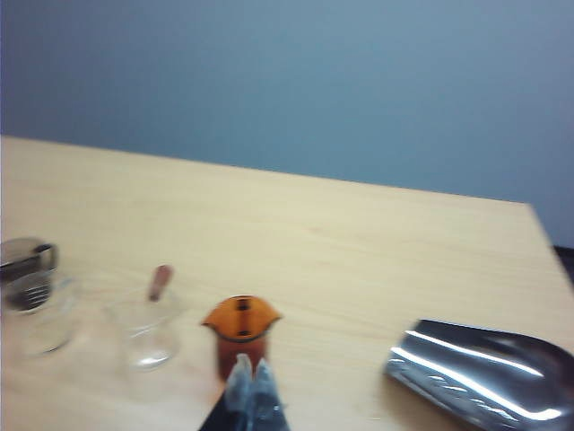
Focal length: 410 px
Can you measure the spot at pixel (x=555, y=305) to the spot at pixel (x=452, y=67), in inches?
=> 15.0in
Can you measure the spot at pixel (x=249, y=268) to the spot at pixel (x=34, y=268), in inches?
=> 9.7in
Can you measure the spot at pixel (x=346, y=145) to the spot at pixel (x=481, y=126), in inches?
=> 8.9in
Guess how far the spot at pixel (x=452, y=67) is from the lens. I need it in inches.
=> 25.5in
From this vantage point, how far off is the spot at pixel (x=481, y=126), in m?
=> 0.683m
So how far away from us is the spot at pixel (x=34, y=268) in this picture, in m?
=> 0.461m
